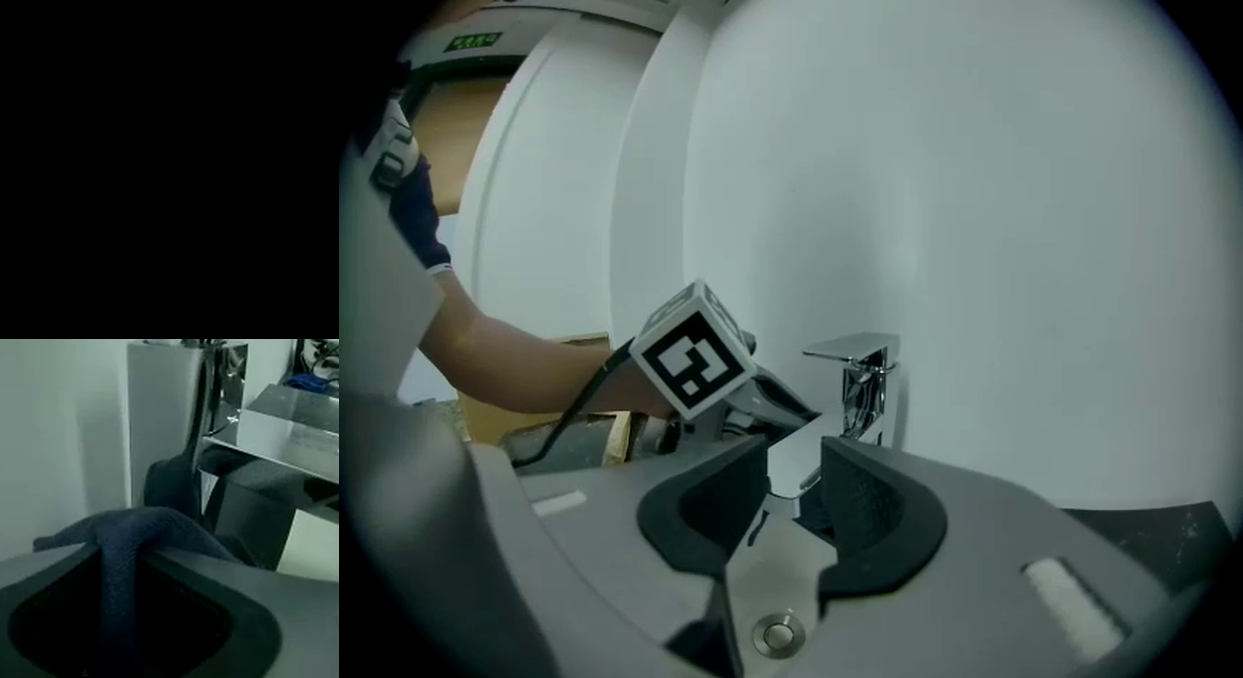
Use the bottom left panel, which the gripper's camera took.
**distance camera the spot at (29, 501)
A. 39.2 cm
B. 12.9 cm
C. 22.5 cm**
B.

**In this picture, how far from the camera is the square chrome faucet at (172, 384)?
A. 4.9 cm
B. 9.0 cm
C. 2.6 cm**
B.

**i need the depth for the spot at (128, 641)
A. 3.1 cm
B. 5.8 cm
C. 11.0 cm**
C.

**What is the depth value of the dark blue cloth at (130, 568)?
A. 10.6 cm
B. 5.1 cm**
A.

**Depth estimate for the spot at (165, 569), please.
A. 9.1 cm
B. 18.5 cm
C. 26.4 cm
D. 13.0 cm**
A.

